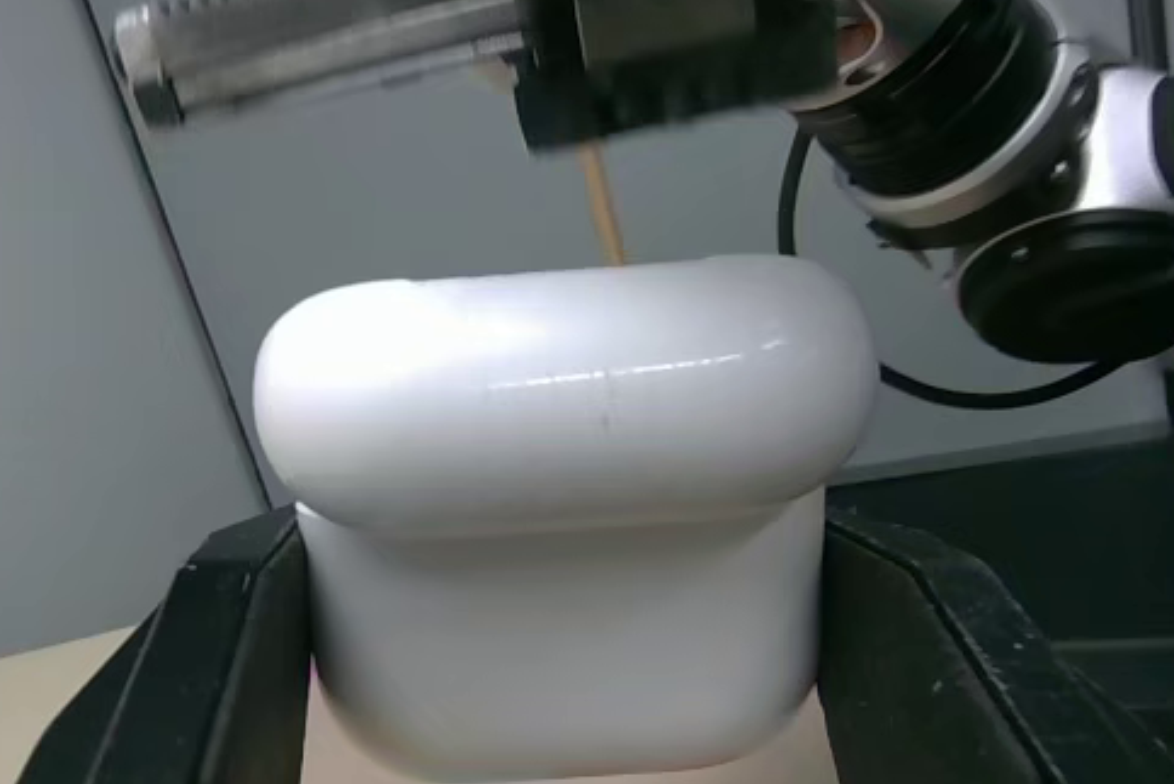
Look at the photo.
[request] The small glossy white rounded case — how wide is it in reality?
Options: 4.7 cm | 16.9 cm | 7.2 cm | 11.0 cm
[reply] 4.7 cm
[request] Could you estimate how far the small glossy white rounded case is from the camera?
Options: 2.7 cm | 4.5 cm | 7.4 cm
[reply] 7.4 cm
